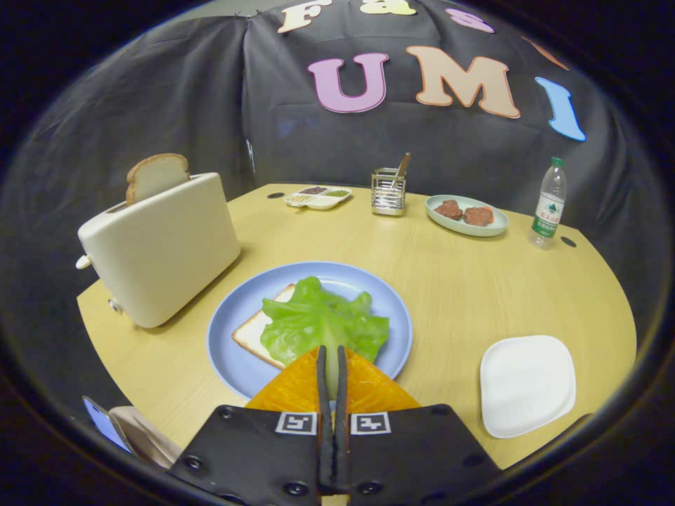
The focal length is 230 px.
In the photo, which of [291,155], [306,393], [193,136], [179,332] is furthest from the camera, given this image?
[291,155]

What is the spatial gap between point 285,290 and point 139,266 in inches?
7.16

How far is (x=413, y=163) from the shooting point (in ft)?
2.41

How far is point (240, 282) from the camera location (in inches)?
12.77

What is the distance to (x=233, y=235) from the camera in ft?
1.14

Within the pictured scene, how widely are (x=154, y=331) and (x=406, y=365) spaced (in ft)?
1.06

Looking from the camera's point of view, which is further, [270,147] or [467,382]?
[270,147]

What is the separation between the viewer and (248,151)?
0.93 meters

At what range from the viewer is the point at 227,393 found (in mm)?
162

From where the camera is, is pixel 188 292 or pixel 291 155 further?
pixel 291 155

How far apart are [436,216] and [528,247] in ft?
0.76

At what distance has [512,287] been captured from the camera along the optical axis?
10.84 inches

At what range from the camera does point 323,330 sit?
159 mm

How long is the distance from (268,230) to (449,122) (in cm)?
70.5

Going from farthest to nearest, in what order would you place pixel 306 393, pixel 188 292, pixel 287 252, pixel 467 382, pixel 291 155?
pixel 291 155, pixel 287 252, pixel 188 292, pixel 467 382, pixel 306 393

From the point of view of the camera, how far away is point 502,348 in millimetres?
180

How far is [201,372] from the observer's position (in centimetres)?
18.1

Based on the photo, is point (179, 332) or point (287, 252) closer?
point (179, 332)

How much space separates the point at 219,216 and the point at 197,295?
13.8 cm

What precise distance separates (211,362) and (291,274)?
165mm

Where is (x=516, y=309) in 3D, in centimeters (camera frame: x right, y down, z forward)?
(24.6, 8.5, 23.6)

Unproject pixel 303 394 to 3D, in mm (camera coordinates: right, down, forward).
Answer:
(-16, 74, 85)

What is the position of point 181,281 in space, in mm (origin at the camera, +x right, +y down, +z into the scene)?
(-207, 41, 254)
